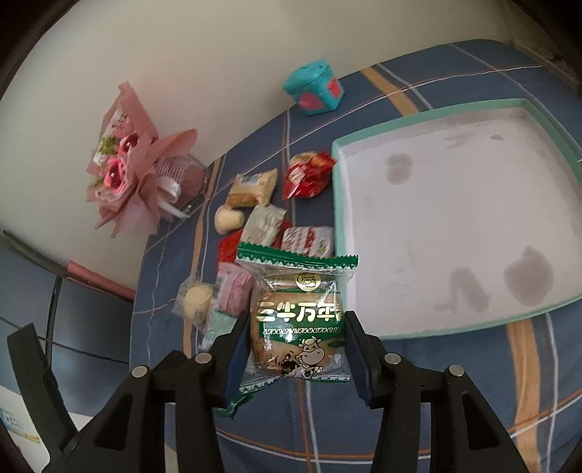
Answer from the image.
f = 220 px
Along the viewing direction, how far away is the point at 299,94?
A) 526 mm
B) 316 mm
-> B
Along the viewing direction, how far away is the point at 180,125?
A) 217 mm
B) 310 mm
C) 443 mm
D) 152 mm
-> C
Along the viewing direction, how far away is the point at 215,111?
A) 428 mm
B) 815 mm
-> A
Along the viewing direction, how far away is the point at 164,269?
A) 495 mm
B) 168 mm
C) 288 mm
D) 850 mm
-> A
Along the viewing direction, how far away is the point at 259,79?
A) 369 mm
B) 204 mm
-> A
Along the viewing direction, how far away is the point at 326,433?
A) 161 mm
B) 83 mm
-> A
